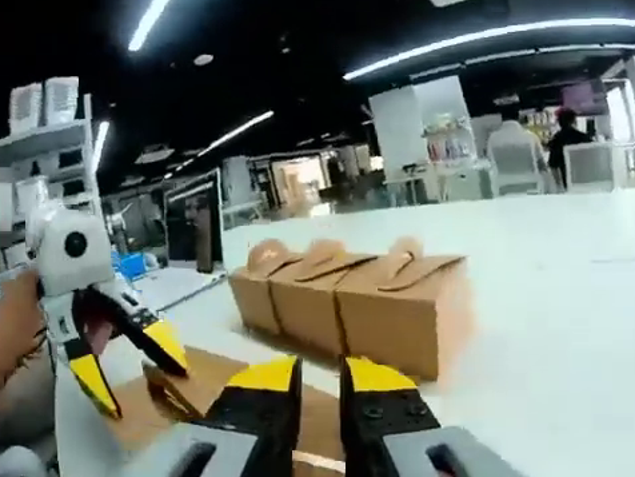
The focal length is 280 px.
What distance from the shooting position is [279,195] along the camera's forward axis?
5.151 meters

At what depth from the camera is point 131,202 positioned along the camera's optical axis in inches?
182.28

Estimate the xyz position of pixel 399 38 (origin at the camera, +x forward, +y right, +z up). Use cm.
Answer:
(279.9, 104.4, 253.7)

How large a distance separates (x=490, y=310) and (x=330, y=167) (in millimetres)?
5199

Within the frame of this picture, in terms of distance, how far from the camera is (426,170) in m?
3.351

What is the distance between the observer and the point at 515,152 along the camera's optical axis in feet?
6.480

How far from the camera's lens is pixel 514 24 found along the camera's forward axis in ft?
6.883

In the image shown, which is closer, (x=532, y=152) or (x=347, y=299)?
(x=347, y=299)

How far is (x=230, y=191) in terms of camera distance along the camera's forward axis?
5.007 meters

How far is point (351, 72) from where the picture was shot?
12.288 feet

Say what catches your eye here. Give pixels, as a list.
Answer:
- box [140, 426]

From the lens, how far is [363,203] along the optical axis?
5442 millimetres

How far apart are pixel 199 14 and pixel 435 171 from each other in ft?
10.340

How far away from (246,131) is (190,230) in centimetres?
479.7

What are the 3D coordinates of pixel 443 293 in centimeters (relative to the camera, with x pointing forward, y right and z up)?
(19.4, 9.4, -4.2)

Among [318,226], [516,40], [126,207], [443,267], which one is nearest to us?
[443,267]

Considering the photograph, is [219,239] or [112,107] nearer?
[219,239]

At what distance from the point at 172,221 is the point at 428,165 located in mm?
3401
